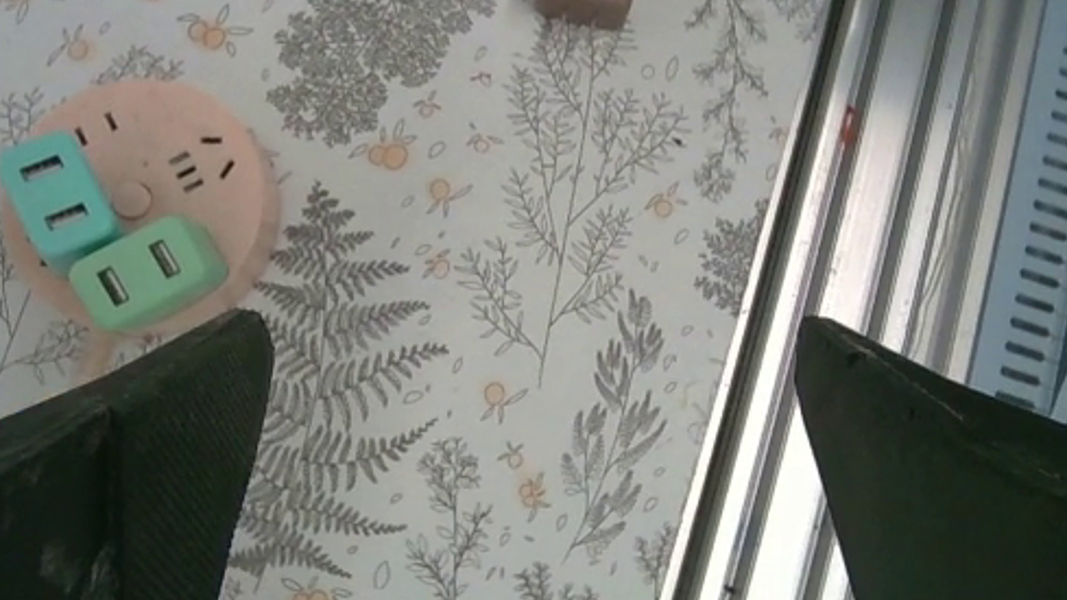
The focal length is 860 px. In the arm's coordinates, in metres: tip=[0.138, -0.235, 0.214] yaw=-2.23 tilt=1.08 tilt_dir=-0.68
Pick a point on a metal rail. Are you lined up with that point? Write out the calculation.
Metal rail: pixel (967, 136)
Spot straight below the gripper: (511, 374)
Offset right in the image ≈ 0.208 m
Offset up in the image ≈ 0.108 m
Image right, in the arm's axes = (cos(yaw), sin(yaw)) = (cos(-2.23), sin(-2.23)) = (-0.612, -0.790)
Image up, in the arm's axes = (-sin(yaw), cos(yaw)) = (0.790, -0.612)
Move = offset right × image right + offset up × image up = 0.208 × (-0.612, -0.790) + 0.108 × (0.790, -0.612) = (-0.042, -0.230) m
Target = tip + move = (0.138, -0.235) + (-0.042, -0.230) = (0.096, -0.465) m
Length of the move = √((-0.042)² + (-0.230)²) = 0.234 m
Lined up (within 0.02 m)? 0.234 ≥ 0.02, so no
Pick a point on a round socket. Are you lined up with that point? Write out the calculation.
Round socket: pixel (160, 190)
Spot straight below the gripper: (511, 374)
Offset right in the image ≈ -0.137 m
Offset up in the image ≈ 0.068 m
Image right, in the arm's axes = (cos(yaw), sin(yaw)) = (cos(-2.23), sin(-2.23)) = (-0.612, -0.790)
Image up, in the arm's axes = (-sin(yaw), cos(yaw)) = (0.790, -0.612)
Move = offset right × image right + offset up × image up = -0.137 × (-0.612, -0.790) + 0.068 × (0.790, -0.612) = (0.138, 0.067) m
Target = tip + move = (0.138, -0.235) + (0.138, 0.067) = (0.276, -0.168) m
Length of the move = √(0.138² + 0.067²) = 0.153 m
Lined up (within 0.02 m)? 0.153 ≥ 0.02, so no
